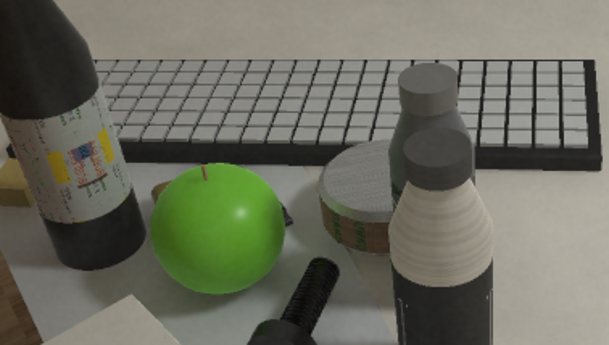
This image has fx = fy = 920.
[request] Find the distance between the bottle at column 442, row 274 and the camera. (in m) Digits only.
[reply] 0.414
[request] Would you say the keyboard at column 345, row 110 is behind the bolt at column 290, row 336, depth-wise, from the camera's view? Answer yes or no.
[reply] Yes
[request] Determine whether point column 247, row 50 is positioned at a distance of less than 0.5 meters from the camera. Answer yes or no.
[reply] No
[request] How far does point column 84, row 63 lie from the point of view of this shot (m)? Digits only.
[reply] 0.539
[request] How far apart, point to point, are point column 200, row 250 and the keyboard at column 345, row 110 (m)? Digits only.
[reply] 0.207
